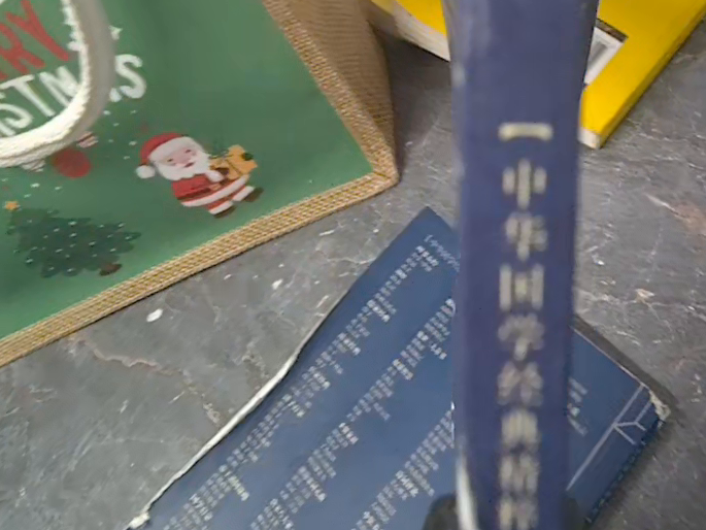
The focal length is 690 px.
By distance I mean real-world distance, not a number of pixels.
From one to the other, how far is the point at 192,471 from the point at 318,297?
88mm

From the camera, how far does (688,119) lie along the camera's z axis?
0.30 metres

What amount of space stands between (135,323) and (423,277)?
0.571 feet

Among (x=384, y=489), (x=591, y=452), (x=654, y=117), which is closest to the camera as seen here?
(x=591, y=452)

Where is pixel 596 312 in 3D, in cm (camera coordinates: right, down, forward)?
(10.0, 1.8, 27.4)

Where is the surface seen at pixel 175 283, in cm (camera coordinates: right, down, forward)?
(-8.8, 0.6, 40.6)

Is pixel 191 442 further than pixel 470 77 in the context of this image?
Yes

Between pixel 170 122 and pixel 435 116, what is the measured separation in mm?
134

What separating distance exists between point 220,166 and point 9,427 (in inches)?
6.31

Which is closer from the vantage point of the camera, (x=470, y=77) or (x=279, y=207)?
(x=470, y=77)

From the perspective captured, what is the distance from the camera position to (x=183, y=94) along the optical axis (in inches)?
12.99

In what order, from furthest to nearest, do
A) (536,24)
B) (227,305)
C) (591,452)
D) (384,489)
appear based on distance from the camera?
(227,305) → (384,489) → (591,452) → (536,24)

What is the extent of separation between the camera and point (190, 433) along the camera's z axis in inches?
13.64

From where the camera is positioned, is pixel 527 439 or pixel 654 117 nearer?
pixel 527 439

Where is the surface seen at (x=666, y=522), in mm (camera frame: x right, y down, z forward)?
(104, 79, 225)

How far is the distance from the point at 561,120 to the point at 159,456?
32.7cm

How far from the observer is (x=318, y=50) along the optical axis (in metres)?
0.32

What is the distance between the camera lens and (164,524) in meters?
0.30

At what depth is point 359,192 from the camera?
37.0cm

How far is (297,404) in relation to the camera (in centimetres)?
30.1

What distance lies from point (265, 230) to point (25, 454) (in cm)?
14.5

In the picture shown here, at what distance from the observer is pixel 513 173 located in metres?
0.05

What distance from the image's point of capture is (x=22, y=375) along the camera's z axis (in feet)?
1.39
